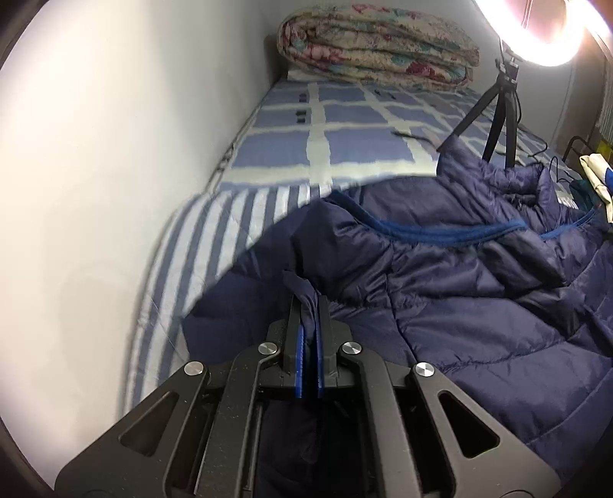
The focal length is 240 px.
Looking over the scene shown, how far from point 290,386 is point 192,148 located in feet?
0.988

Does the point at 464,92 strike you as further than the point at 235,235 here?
Yes

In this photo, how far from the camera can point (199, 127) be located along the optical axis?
0.906 feet

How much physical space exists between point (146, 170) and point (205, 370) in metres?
0.206

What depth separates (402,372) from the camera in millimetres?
64

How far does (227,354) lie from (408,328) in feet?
0.362

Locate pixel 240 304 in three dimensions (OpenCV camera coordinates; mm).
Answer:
(-44, 41, 147)

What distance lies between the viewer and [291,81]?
0.659m

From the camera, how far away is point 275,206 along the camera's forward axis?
21.8 cm

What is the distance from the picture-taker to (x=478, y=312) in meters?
0.130

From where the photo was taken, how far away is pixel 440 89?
0.635 m

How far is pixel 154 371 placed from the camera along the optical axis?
0.125 m

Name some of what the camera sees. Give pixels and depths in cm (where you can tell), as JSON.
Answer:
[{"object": "rolled quilt", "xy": [379, 50], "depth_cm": 55.0}, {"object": "navy jacket", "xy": [460, 299], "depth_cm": 13.9}, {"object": "ring-light tripod", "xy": [498, 111]}, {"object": "bed", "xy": [345, 126], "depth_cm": 37.6}, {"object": "striped sheet", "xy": [215, 238], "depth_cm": 19.9}]

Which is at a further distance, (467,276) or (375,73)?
(375,73)

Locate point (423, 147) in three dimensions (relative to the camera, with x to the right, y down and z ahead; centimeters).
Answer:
(17.7, -14.4, 30.8)

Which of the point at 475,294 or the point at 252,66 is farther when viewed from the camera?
the point at 252,66

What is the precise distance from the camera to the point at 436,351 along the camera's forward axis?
0.115 metres

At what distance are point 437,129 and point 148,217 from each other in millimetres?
497
